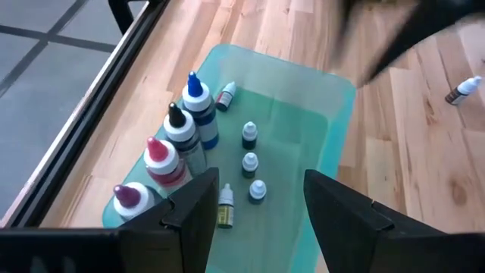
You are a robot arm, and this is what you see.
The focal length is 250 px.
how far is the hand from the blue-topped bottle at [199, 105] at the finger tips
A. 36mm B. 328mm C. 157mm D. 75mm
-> C
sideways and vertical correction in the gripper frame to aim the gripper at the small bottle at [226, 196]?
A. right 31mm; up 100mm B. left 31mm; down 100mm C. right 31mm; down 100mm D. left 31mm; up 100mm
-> B
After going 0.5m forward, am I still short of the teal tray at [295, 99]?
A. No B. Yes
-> A
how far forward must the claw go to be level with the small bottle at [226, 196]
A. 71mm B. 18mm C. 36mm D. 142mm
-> D
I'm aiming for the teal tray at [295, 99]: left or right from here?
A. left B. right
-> B
